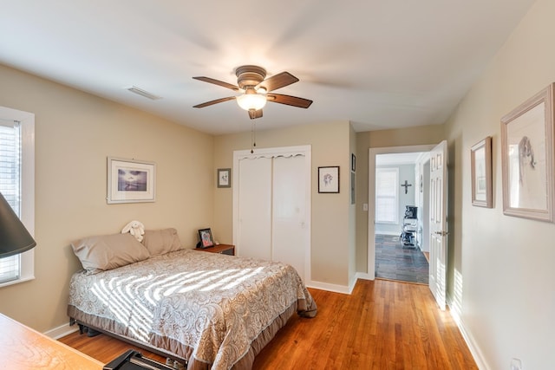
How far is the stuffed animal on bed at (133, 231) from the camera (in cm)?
314.3
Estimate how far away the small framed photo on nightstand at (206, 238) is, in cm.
418.0
